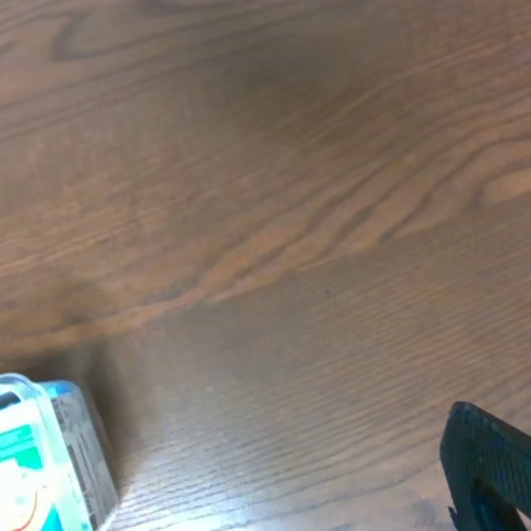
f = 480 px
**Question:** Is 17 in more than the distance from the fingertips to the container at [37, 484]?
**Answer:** yep

